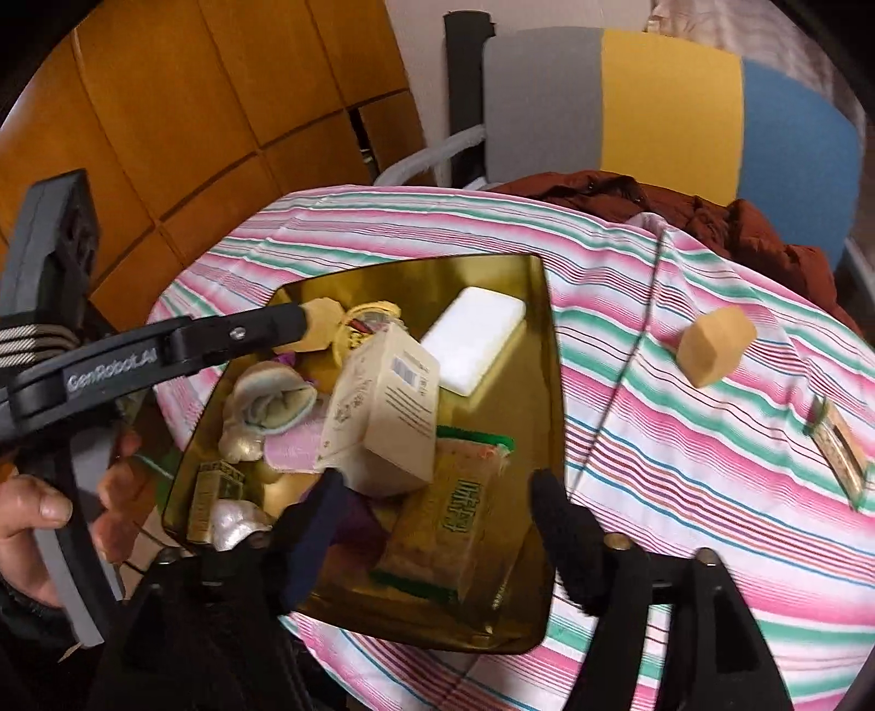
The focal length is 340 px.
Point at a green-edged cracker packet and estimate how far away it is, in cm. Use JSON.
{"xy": [454, 525], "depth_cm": 16.9}
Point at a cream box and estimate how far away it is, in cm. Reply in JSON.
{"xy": [383, 411], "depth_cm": 17.9}
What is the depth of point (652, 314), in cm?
25.2
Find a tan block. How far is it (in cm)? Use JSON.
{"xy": [717, 353], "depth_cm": 17.5}
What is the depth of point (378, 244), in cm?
43.0
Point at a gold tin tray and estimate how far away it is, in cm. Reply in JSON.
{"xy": [427, 277], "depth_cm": 29.9}
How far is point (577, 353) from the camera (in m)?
0.25
